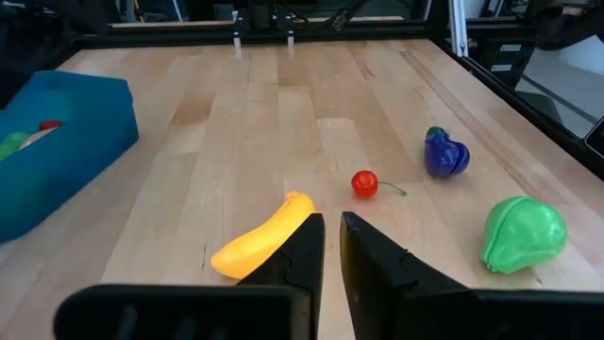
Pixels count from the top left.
Work out how far point <567, 60> is from the camera's viewpoint. A rough figure will do. ~2749 millimeters.
Find which of point <560, 85> and point <501, 251> lies farther from the camera. Point <560, 85>.
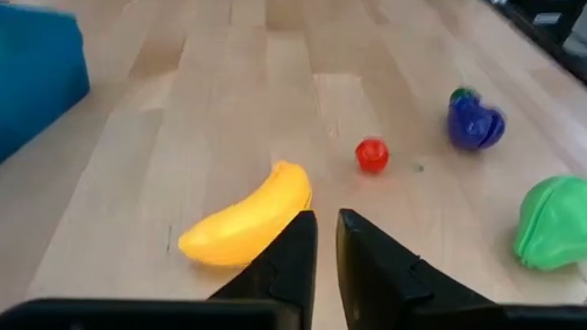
Work out how far point <400, 15> is from the camera's viewpoint. A rough figure will do. ~509 millimeters.
Find which of point <181, 286> and point <120, 180> lies farther from the camera. Point <120, 180>.
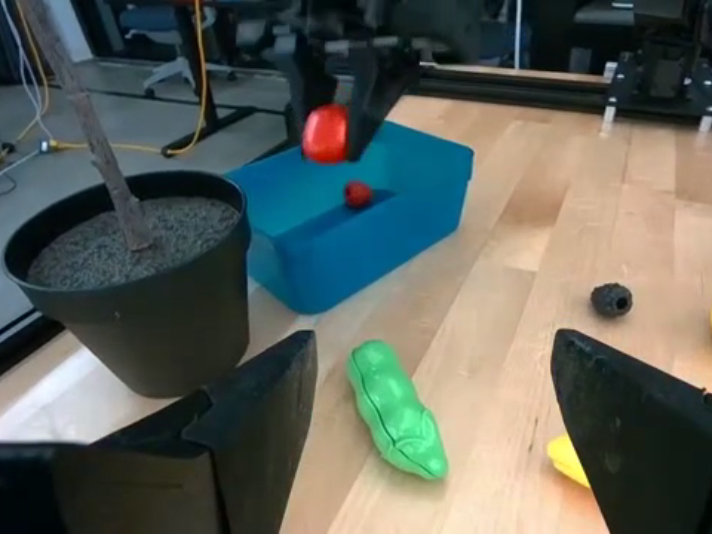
Work out how far point <691, 365> is from the camera's viewpoint. A rough figure will do. ~269 millimeters.
Find which of point <135, 137> and point <163, 420> lies farther from the camera. Point <135, 137>.
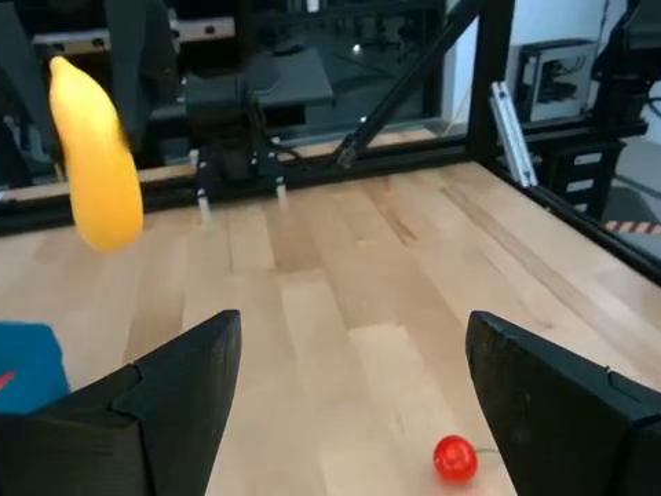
Work out how far point <450, 171> is from the camera's viewpoint. A rough figure will do. ~659 millimeters.
Find which of point <573, 218> and point <512, 70> lies farther from the camera. Point <512, 70>.
